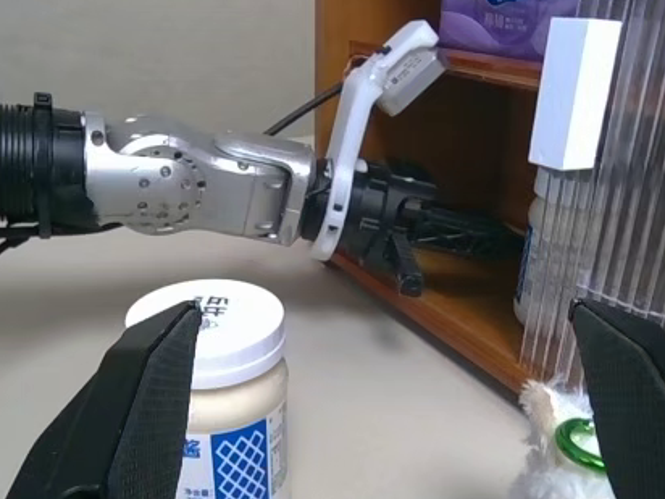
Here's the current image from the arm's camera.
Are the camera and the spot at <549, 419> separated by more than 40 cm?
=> no
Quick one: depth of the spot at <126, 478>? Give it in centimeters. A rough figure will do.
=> 7
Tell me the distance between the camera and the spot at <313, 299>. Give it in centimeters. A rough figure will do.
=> 44
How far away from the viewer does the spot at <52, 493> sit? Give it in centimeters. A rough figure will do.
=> 6
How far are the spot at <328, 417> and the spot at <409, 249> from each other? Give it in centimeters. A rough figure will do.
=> 10
